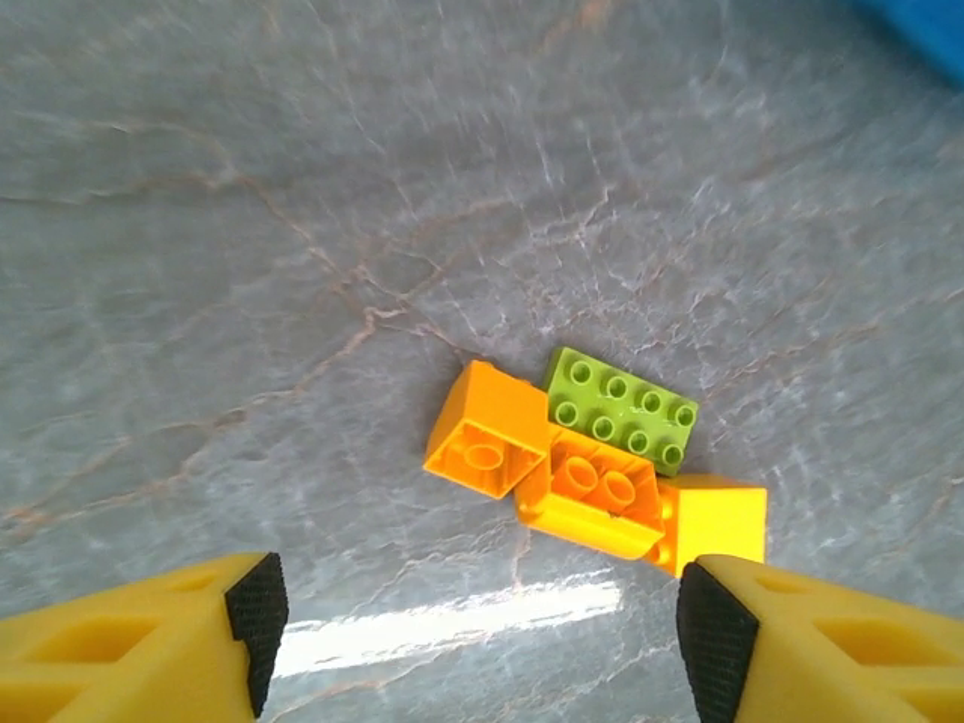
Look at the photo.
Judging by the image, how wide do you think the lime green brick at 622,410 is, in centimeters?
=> About 2.9 cm across.
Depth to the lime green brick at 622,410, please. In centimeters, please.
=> I'd estimate 22.6 cm.
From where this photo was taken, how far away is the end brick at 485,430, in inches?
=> I'd estimate 7.4 in.
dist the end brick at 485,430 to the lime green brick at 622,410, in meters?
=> It comes to 0.065 m.
